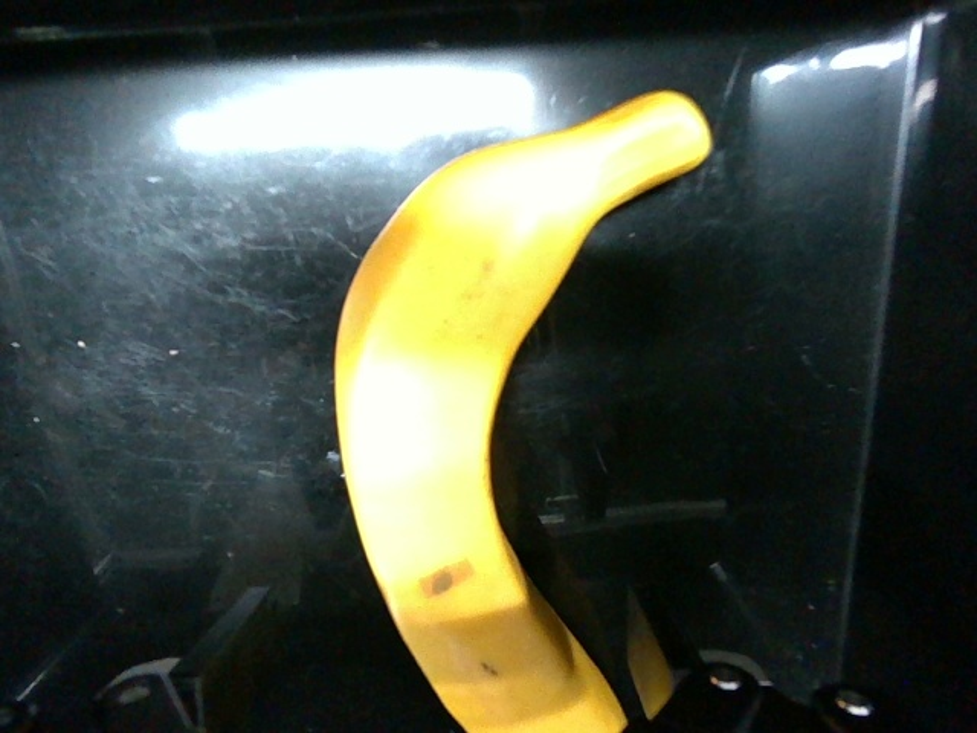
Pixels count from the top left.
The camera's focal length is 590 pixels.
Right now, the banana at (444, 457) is 60 mm from the gripper tips.
